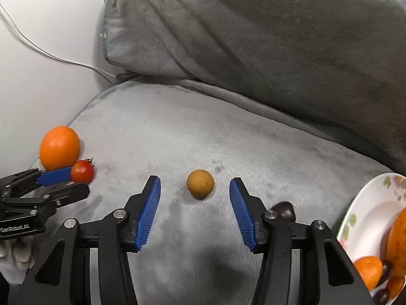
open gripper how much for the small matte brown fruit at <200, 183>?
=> about 0.9 in
